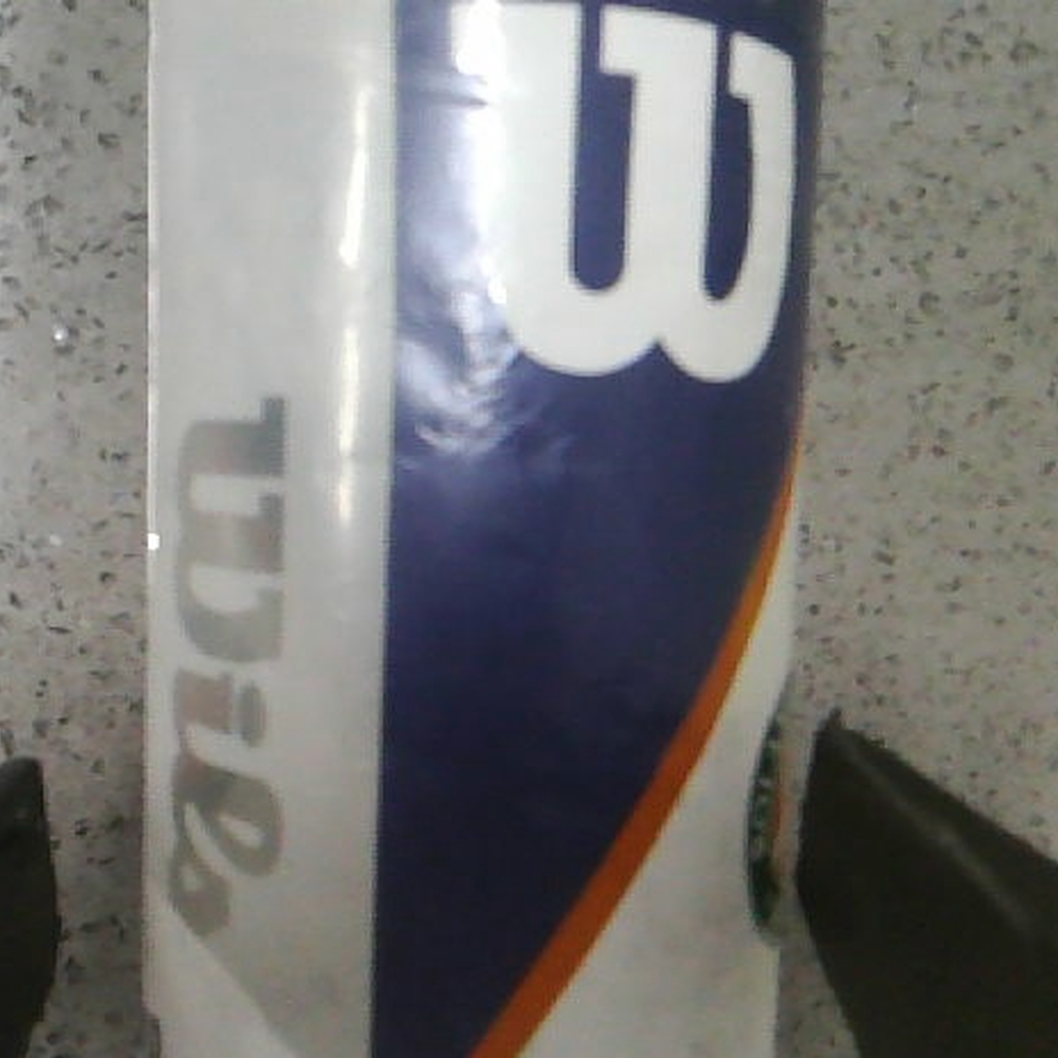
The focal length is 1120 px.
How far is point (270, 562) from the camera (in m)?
0.096
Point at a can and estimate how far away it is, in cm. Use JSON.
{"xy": [484, 525], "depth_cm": 9.2}
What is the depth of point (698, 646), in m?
0.097
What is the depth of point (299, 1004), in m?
0.097
